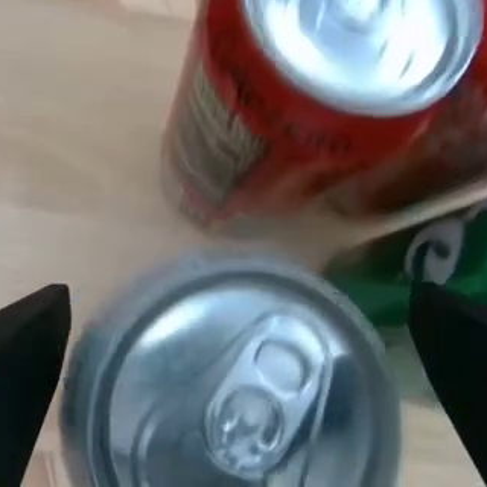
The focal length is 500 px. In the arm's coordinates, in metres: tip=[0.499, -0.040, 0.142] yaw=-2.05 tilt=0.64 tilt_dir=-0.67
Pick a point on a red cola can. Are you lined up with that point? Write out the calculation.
Red cola can: pixel (335, 35)
Where the gripper would land if lowered vertically: (245, 299)
Error right in the image ≈ 0.016 m
Error up in the image ≈ 0.056 m
Image right, in the arm's axes = (cos(yaw), sin(yaw)) = (cos(-2.05), sin(-2.05)) = (-0.461, -0.887)
Image up, in the arm's axes = (-sin(yaw), cos(yaw)) = (0.887, -0.461)
Move = error right × image right + error up × image up = 0.016 × (-0.461, -0.887) + 0.056 × (0.887, -0.461) = (0.042, -0.040) m
New position = tip + move = (0.499, -0.040) + (0.042, -0.040) = (0.541, -0.080) m
Length of the move = √(0.042² + (-0.040)²) = 0.058 m
Lined up (within 0.02 m)? 0.058 ≥ 0.02, so no
